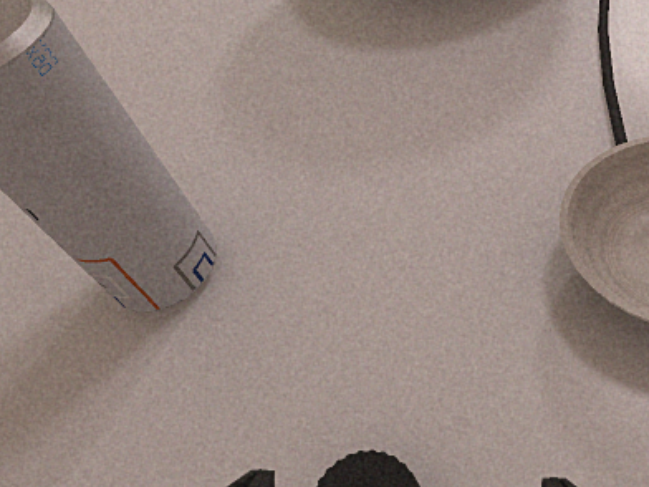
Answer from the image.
Could you estimate how much farther pixel (601, 113) is from the camera than the can at (57, 144), in inches? Roughly is fine. Tell me briefly.
Answer: My estimate is 3 in.
Is pixel (83, 101) more in the foreground than pixel (264, 138)? Return a boolean.
Answer: True
Could you estimate how far pixel (202, 98) is from the camera, in inches? Roughly is fine. Tell me briefly.
Answer: 16 in.
How far back from the lens is pixel (22, 42), in inches? Roughly is fine. Tell me briefly.
Answer: Depth: 8 in.
How far away from the viewer does pixel (394, 375) sit, in inches? Roughly is fine. Tell me briefly.
Answer: It's about 9 in away.
Estimate how far from the lens pixel (360, 476) is. (Unit: inches) Roughly is fine. Tell me briefly.
Answer: Around 8 in.
